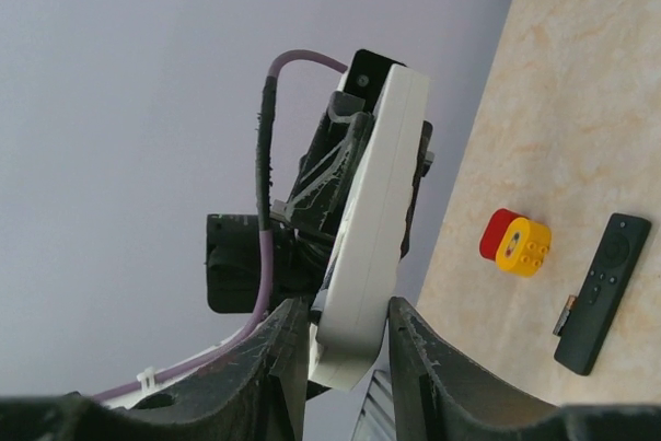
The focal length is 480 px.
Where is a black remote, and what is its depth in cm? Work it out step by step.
Location: (592, 314)
Edge pixels: (569, 367), (633, 216)
Span in the image = √((633 - 569)² + (367 - 216)²) = 164 px
Real span ≈ 14.8 cm
Distance from the camera = focal length · real span / span in the image = 480 · 14.8 / 164 = 43.3 cm
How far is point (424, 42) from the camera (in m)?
0.753
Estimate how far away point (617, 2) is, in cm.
52.5
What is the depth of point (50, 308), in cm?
63.1
